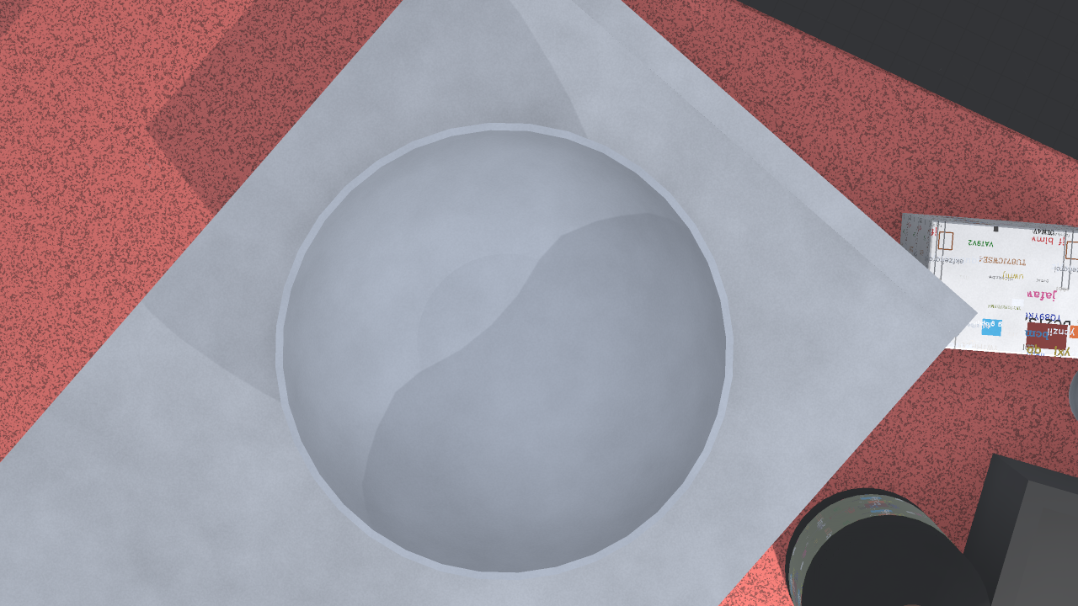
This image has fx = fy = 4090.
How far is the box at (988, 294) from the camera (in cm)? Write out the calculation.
Real size ≈ 6.5 cm
Endpoints: (985, 350), (994, 220)
Apparent size = √((994 − 985)² + (350 − 220)²) = 130 px
Depth = focal length × real size / apparent size = 4090 × 6.5 / 130 = 204.5 cm
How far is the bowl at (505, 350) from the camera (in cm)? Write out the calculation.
Real size ≈ 18.3 cm
Endpoints: (287, 423), (720, 279)
Apparent size = √((720 − 287)² + (423 − 279)²) = 456 px
Depth = focal length × real size / apparent size = 4090 × 18.3 / 456 = 164.1 cm
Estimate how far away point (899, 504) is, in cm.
213.5
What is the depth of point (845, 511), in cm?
212.3
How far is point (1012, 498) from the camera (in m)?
2.085
